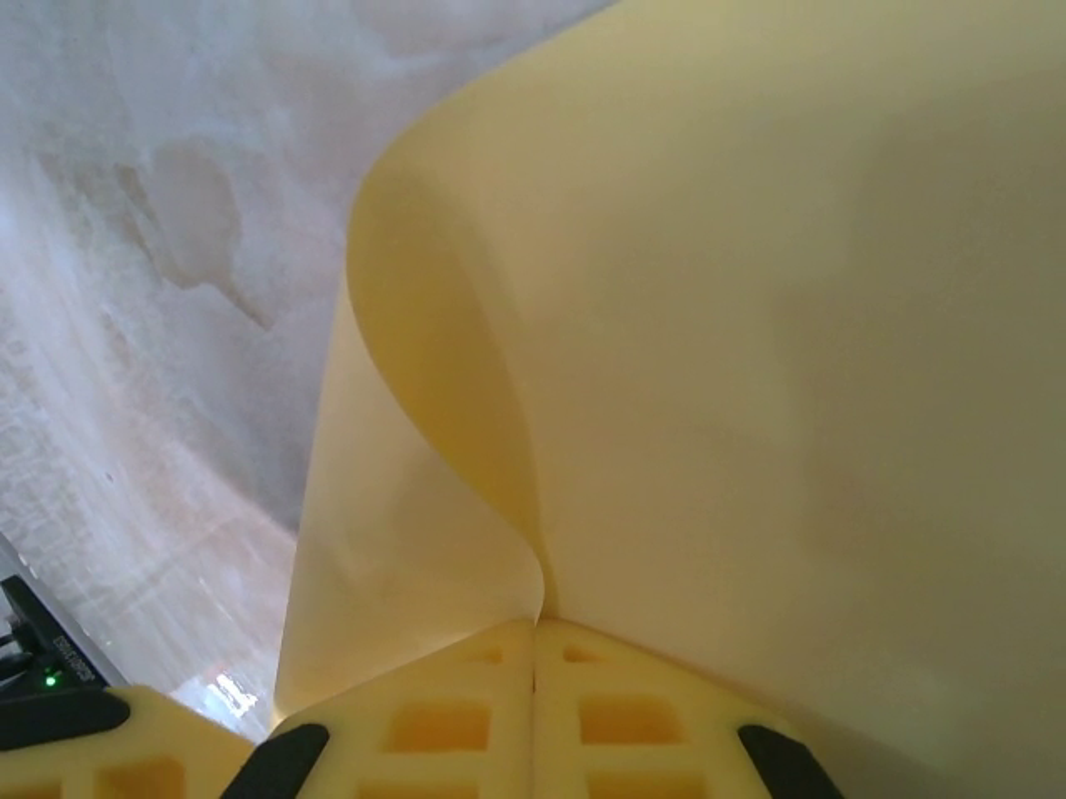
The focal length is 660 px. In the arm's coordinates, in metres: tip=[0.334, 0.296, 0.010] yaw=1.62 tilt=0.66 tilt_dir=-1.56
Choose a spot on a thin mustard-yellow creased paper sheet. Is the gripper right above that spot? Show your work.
Thin mustard-yellow creased paper sheet: pixel (697, 373)
Spot straight below the gripper: (541, 650)
Error right in the picture ≈ 0.020 m
Error up in the picture ≈ 0.048 m
Picture right, in the arm's axes = (cos(yaw), sin(yaw)) = (cos(1.62), sin(1.62)) = (-0.049, 0.999)
Picture up, in the arm's axes = (-sin(yaw), cos(yaw)) = (-0.999, -0.049)
Move = error right × picture right + error up × picture up = 0.020 × (-0.049, 0.999) + 0.048 × (-0.999, -0.049) = (-0.049, 0.018) m
New position = tip + move = (0.334, 0.296) + (-0.049, 0.018) = (0.285, 0.314) m
Length of the move = √((-0.049)² + 0.018²) = 0.052 m
Lined up (within 0.02 m)? 0.052 ≥ 0.02, so no
